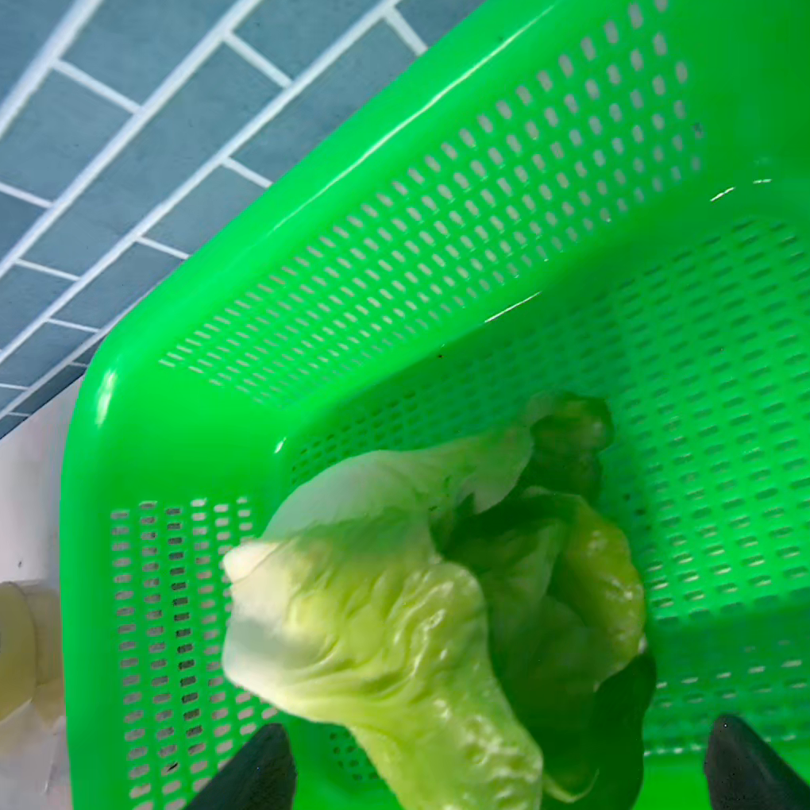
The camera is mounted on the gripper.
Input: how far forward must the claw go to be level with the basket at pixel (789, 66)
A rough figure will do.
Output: 6 inches forward.
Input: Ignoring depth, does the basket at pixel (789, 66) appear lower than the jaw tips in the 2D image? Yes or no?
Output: No.
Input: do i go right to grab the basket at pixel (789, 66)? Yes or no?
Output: Yes
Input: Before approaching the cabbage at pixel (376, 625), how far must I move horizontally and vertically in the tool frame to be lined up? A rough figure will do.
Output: 1 inch left / 1 inch down.
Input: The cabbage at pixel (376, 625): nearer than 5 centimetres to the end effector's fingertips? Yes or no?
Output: No
